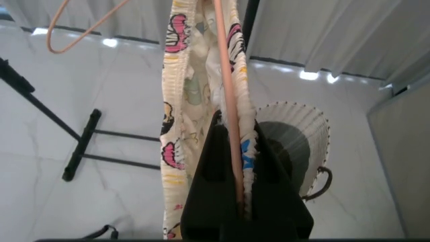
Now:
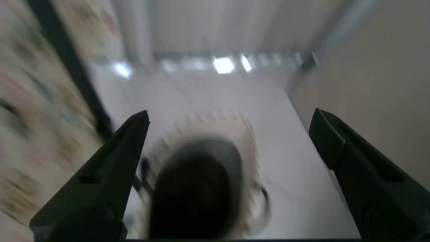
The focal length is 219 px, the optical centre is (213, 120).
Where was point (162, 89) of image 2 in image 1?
[250, 85]
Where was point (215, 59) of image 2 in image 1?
[302, 71]
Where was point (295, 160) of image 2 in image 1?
[362, 180]
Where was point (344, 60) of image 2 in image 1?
out of view
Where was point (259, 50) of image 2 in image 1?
[348, 69]
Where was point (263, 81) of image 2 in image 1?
[345, 99]
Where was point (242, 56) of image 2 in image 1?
[329, 74]
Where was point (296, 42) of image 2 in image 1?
[391, 69]
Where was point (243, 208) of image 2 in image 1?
[307, 186]
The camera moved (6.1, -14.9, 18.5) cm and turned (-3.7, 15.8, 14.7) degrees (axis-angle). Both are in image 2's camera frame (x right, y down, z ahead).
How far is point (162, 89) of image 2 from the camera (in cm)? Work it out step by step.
Match in image 1: (250, 85)
Lens distortion: small
With the camera's turn undone = (250, 85) rotated by (3.7, -15.8, -14.7) degrees = (178, 70)
Shift in y = 70 - 89 = -19 px
Pixels from centre = 70 - 120 = -50 px
Depth = (focal length * move down - pixels from centre * move ahead) / shift = (219 * (-14.9) - (-50) * 18.5) / (-19) = (-3263.1 - (-925)) / (-19) = -2338.1 / (-19) = 123.1 cm
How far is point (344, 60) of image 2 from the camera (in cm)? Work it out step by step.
Match in image 1: out of view, so can't triangulate
Estimated depth ≈ 104.8 cm
